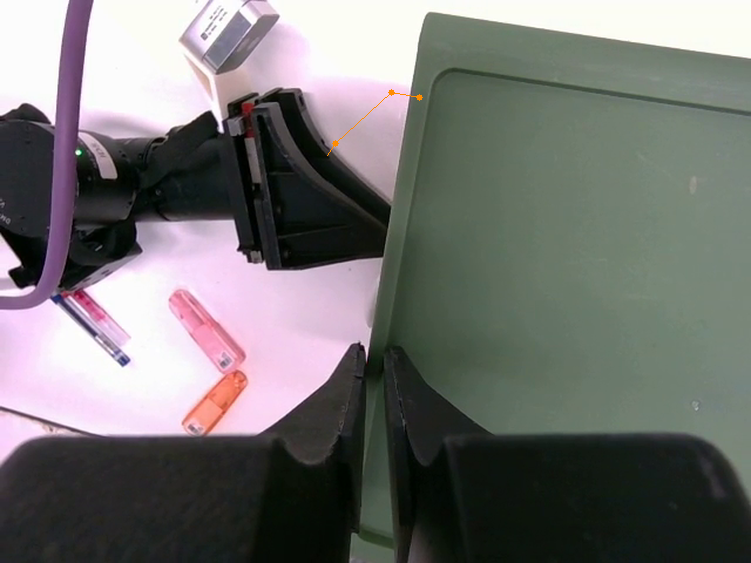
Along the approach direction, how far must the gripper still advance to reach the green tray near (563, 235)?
1.4 cm.
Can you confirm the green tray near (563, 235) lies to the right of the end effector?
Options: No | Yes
Yes
